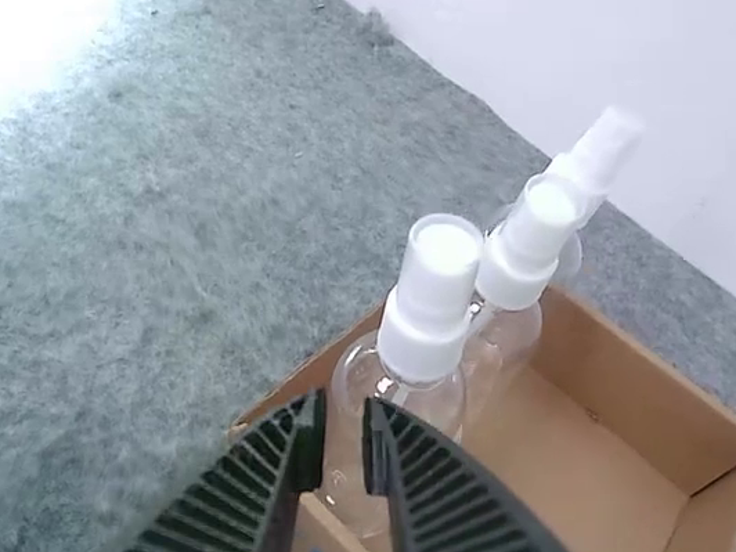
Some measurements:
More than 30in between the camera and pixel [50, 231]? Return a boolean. False
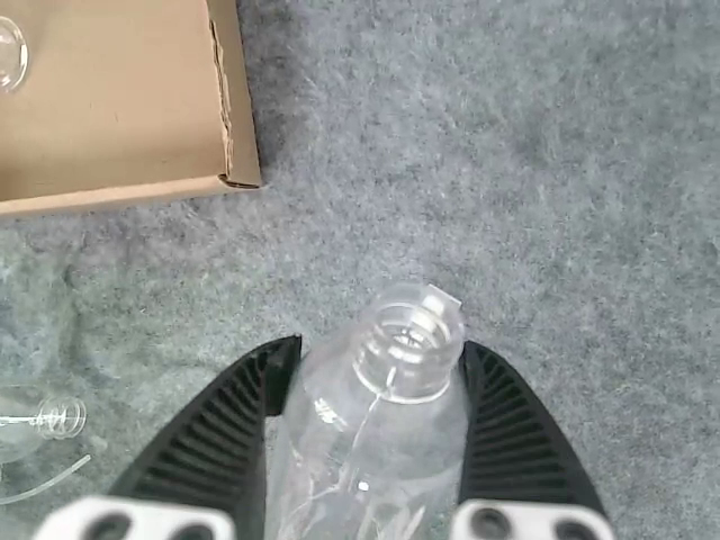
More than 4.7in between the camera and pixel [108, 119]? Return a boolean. True
